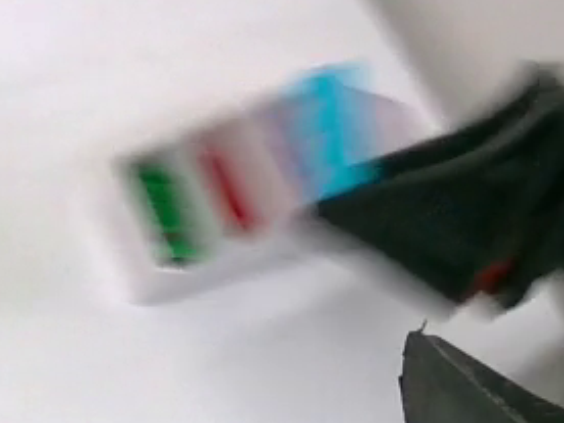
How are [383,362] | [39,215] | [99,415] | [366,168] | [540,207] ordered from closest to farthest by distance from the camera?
[540,207], [366,168], [99,415], [39,215], [383,362]

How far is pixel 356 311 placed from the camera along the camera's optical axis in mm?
701

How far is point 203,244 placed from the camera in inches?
22.50

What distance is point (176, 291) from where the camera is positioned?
599 millimetres

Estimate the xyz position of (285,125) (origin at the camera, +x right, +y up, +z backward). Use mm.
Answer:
(1, 65, -622)

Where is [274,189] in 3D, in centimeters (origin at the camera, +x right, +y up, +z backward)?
(-0.6, 1.6, -58.2)

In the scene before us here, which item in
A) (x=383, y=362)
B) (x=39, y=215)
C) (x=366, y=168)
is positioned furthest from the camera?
(x=383, y=362)

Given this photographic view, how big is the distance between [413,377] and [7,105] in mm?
553

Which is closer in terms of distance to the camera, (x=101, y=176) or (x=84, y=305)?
(x=84, y=305)

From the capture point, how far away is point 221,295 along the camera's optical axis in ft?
2.108

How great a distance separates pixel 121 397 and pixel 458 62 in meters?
0.527

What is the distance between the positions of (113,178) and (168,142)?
1.92 inches

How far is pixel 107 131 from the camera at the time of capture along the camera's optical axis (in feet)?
2.167

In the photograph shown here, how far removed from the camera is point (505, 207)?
0.340 meters

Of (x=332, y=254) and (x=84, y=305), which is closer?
(x=84, y=305)

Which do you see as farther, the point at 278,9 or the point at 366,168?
the point at 278,9

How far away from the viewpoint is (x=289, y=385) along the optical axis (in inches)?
25.04

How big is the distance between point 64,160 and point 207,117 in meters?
0.145

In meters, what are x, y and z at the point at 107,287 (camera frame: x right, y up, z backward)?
(-0.133, -0.057, -0.597)

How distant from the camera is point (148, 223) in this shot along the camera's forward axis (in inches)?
22.29

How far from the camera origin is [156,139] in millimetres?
682

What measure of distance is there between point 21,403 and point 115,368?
0.073 meters

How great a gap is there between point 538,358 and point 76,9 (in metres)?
0.539
